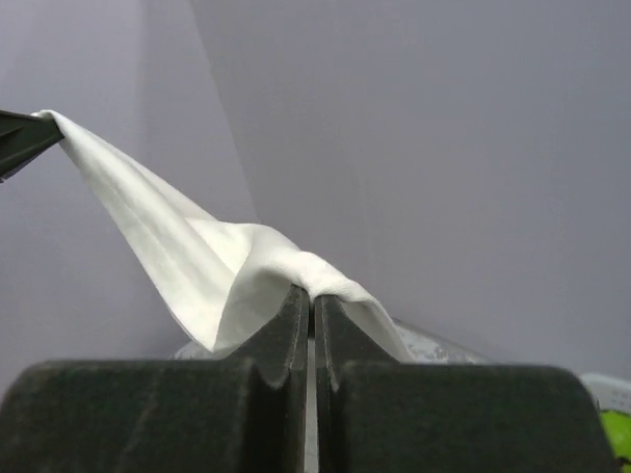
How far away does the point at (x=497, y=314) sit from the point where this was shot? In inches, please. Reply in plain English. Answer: I'd estimate 29.4 inches.
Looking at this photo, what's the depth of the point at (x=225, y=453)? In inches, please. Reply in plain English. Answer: It's 1.2 inches away.
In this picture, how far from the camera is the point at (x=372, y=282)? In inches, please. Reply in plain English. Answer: It's 37.4 inches away.
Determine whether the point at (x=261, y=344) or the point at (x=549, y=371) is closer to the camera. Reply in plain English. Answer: The nearer one is the point at (x=549, y=371).
